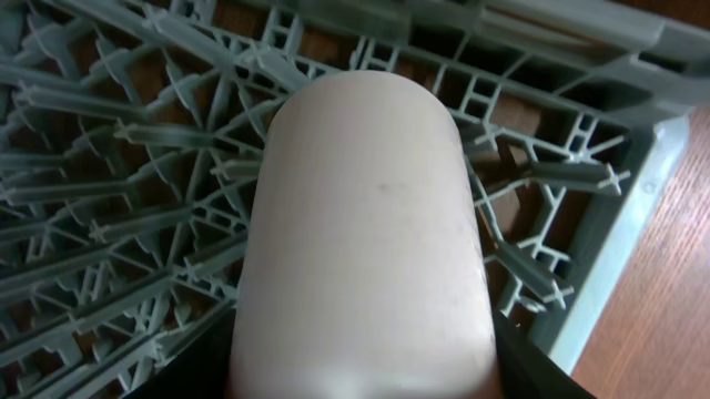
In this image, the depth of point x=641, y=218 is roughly 8.4 inches.
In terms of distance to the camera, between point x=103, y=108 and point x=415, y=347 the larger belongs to point x=103, y=108.
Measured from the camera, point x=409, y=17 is 7.4 inches away.
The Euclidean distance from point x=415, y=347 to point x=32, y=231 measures 12.8 inches.
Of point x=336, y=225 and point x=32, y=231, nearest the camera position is point x=336, y=225.
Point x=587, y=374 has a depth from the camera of 9.6 inches.
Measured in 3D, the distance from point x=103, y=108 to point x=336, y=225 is 10.0 inches.
